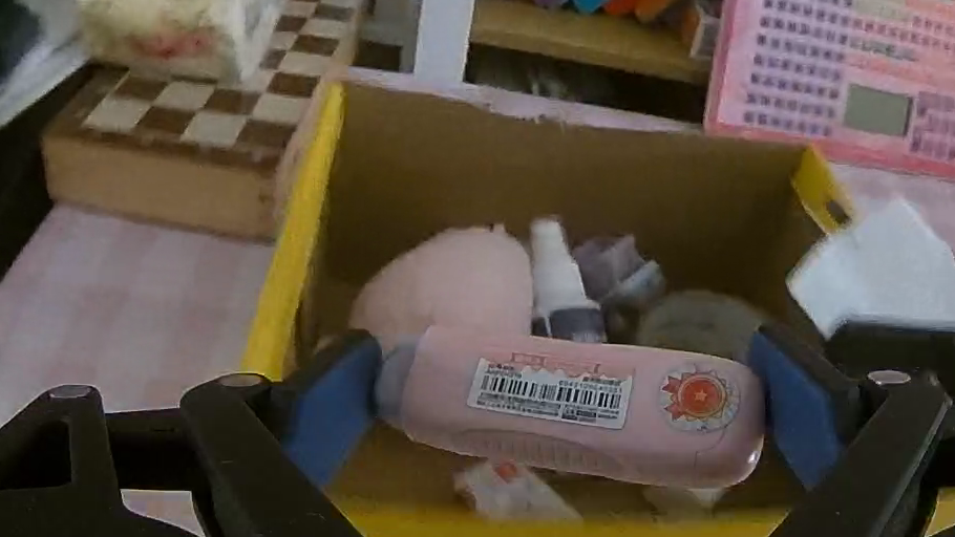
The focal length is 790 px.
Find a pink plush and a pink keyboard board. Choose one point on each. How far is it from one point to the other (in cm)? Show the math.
Pink plush: at (464, 277), depth ≈ 32.2 cm
Pink keyboard board: at (872, 40), depth ≈ 64.0 cm
Offset across the image ≈ 34.0 cm
Depth offset = 64.0 − 32.2 = 31.8 cm
Distance = √(offset across the image² + depth offset²) = √(34.0² + 31.8²) = 46.6 cm
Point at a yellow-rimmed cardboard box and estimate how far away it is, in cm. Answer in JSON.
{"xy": [395, 168], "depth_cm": 36.2}
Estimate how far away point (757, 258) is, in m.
0.411
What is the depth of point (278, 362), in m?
0.216
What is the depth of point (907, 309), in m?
0.190
